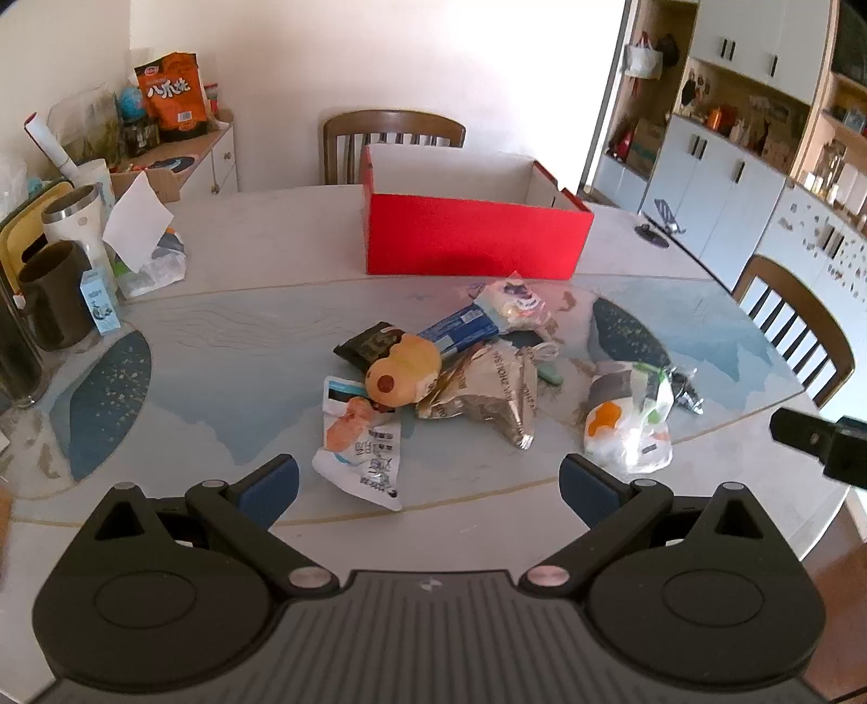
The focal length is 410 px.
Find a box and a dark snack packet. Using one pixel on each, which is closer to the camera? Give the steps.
Box: pixel (447, 211), depth ≈ 43.4 cm
Dark snack packet: pixel (368, 345), depth ≈ 36.0 cm
Comparison: 36.0 < 43.4
Answer: dark snack packet
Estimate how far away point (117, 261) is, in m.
0.389
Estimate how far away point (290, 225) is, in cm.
54.8
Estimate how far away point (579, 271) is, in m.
0.560
